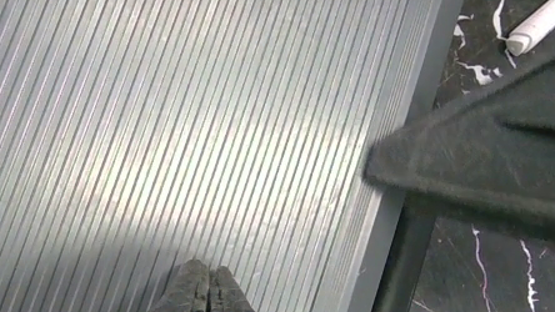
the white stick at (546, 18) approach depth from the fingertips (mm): 175
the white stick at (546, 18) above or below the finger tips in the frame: above
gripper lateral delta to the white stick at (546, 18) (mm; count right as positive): 175
